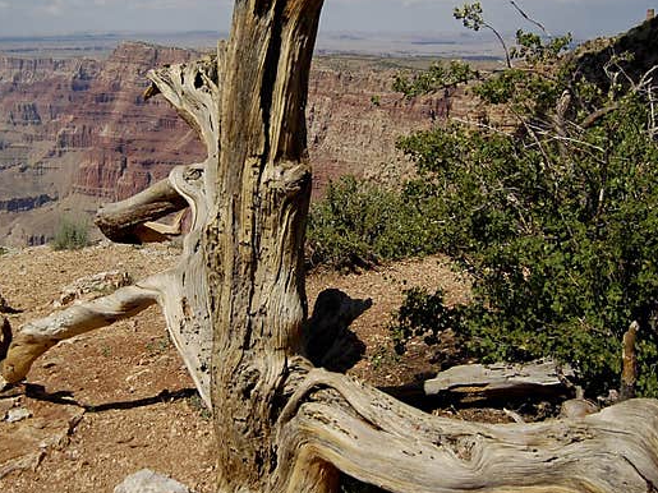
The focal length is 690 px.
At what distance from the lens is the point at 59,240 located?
13679 millimetres

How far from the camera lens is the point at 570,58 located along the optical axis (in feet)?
27.6

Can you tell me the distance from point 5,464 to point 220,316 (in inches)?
96.3

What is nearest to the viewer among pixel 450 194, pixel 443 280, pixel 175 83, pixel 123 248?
pixel 175 83

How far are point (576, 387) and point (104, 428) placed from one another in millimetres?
3870

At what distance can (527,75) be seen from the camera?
7279 mm

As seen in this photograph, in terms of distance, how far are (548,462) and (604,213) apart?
263cm

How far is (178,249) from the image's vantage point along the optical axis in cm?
1376

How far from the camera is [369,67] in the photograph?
58.1 metres

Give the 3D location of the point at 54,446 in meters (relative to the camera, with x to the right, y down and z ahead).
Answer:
(-2.25, 1.65, 5.44)

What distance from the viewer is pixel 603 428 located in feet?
12.0

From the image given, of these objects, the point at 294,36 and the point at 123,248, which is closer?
the point at 294,36

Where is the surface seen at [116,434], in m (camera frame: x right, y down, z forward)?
(-1.81, 1.61, 5.70)

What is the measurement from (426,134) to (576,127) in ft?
4.27

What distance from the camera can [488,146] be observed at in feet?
20.7

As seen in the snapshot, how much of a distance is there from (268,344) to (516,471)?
1.54 m

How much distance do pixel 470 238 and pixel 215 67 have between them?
2.61 metres

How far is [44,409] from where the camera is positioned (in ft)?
20.1

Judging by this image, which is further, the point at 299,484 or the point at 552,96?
the point at 552,96

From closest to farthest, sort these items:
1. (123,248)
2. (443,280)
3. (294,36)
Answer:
(294,36), (443,280), (123,248)

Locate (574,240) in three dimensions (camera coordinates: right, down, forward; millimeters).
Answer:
(1815, -44, 5402)

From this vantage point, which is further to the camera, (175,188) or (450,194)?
(450,194)

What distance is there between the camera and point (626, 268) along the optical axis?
5466 millimetres
